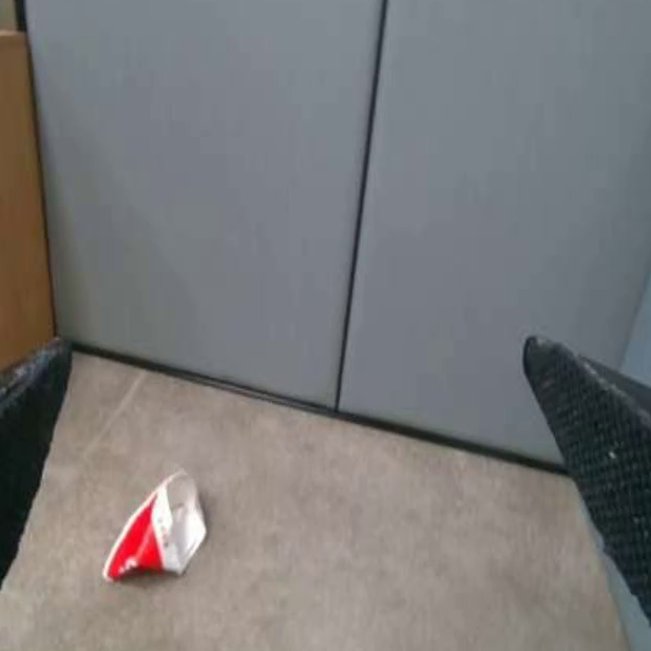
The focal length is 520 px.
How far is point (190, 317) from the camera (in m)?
0.934
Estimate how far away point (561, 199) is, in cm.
69.3
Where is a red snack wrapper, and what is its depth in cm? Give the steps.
Position in the image: (161, 536)
Edge pixels: (131, 516), (191, 555)
Apparent size = sqrt((191 - 131)**2 + (555 - 516)**2) = 72 px
True size ~ 8.9 cm
Distance from the camera = focal length * true size / apparent size = 520 * 8.9 / 72 = 64.3 cm
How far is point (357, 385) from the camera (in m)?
0.883
